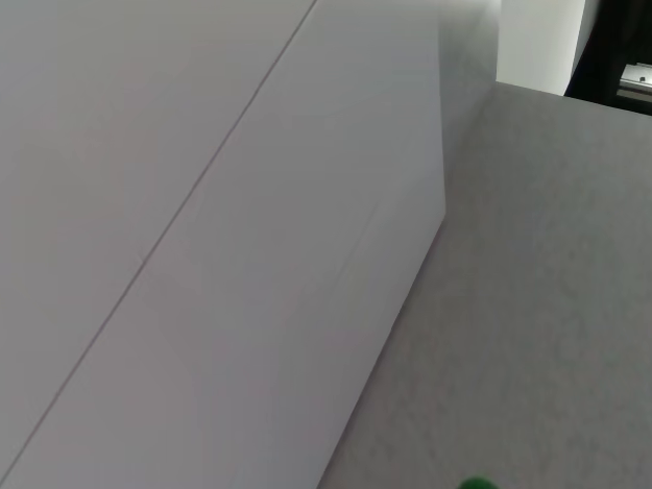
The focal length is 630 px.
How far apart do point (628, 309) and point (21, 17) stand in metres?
1.18

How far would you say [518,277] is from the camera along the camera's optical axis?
128.4cm

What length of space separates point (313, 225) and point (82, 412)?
0.35 m

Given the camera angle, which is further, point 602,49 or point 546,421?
point 602,49

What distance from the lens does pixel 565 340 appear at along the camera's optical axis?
1.21 m

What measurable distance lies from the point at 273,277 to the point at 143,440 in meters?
0.22

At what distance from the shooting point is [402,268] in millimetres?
1181

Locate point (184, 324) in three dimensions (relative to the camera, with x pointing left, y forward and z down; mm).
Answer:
(126, 562, 71)

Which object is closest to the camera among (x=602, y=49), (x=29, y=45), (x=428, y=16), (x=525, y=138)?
(x=29, y=45)

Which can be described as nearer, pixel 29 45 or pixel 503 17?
pixel 29 45

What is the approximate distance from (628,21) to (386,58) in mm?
2552

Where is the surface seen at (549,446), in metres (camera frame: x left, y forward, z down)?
(-0.391, 1.128, 0.356)

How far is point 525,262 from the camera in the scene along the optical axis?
1298mm

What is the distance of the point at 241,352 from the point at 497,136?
3.208 ft

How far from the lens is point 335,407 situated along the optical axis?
1062mm

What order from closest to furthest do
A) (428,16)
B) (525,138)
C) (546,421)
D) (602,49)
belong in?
(428,16) → (546,421) → (525,138) → (602,49)

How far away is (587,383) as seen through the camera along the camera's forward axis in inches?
46.06

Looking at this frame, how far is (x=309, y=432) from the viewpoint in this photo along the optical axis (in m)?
0.98

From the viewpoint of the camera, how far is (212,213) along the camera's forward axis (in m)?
0.55

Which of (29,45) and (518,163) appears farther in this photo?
(518,163)

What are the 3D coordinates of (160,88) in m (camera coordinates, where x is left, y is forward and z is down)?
(0.115, 0.442, -0.109)

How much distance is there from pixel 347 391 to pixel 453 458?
22.9 centimetres

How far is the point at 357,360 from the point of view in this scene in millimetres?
1101
